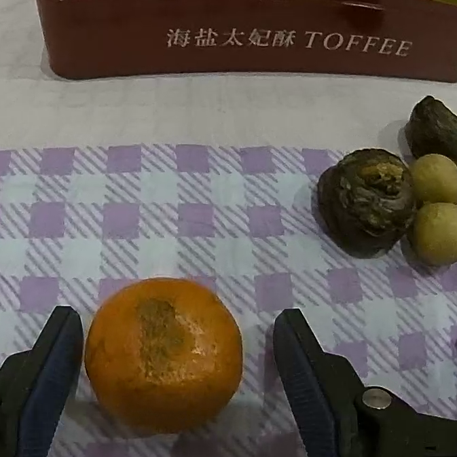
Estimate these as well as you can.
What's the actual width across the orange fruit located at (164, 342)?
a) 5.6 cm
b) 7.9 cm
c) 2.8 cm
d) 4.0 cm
d)

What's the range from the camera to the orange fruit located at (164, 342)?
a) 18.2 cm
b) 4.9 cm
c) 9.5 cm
c)

